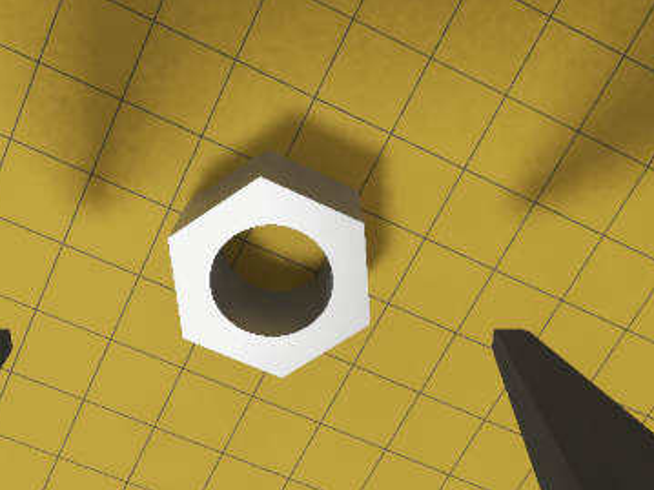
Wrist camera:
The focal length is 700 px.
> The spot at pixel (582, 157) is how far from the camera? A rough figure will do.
13 cm.
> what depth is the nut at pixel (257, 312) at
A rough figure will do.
13 cm.
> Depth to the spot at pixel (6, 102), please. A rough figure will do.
12 cm.
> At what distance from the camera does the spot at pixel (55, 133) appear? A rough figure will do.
13 cm.
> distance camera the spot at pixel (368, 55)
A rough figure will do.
12 cm.
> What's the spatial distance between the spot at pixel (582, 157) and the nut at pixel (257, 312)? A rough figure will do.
7 cm.
